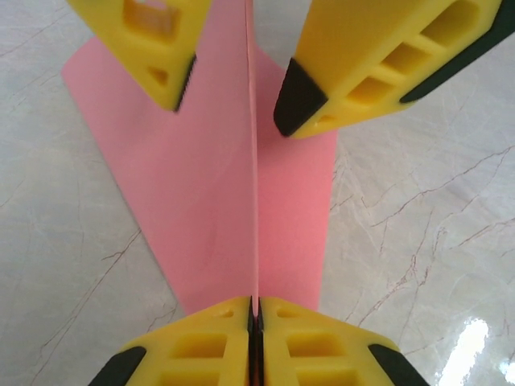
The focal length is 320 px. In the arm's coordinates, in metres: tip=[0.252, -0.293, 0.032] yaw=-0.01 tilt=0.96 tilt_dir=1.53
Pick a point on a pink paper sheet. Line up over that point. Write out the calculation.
Pink paper sheet: pixel (183, 168)
Spot straight below the gripper: (253, 320)
Offset right in the picture ≈ -0.029 m
Offset up in the picture ≈ 0.060 m
Picture right, in the arm's axes = (cos(yaw), sin(yaw)) = (cos(-0.01), sin(-0.01)) = (1.000, -0.010)
Picture up, in the arm's axes = (-sin(yaw), cos(yaw)) = (0.010, 1.000)
Move = offset right × picture right + offset up × picture up = -0.029 × (1.000, -0.010) + 0.060 × (0.010, 1.000) = (-0.028, 0.060) m
Goal = tip + move = (0.252, -0.293) + (-0.028, 0.060) = (0.224, -0.233) m
Length of the move = √((-0.028)² + 0.060²) = 0.066 m
Lined up before moving (within 0.02 m)? 0.066 ≥ 0.02, so no
